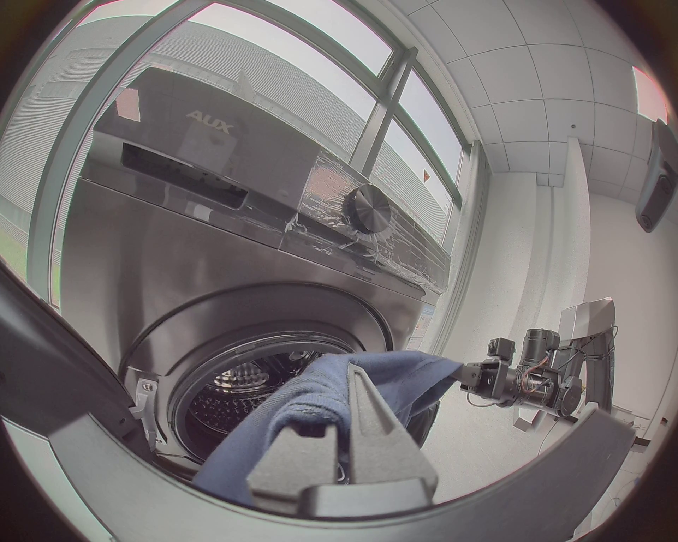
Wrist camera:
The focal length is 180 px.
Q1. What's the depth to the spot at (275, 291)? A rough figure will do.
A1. 18 centimetres

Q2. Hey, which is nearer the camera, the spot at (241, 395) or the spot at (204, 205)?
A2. the spot at (204, 205)

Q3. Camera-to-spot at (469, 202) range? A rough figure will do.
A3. 173 centimetres

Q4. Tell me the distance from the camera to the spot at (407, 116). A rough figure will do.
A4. 112 centimetres

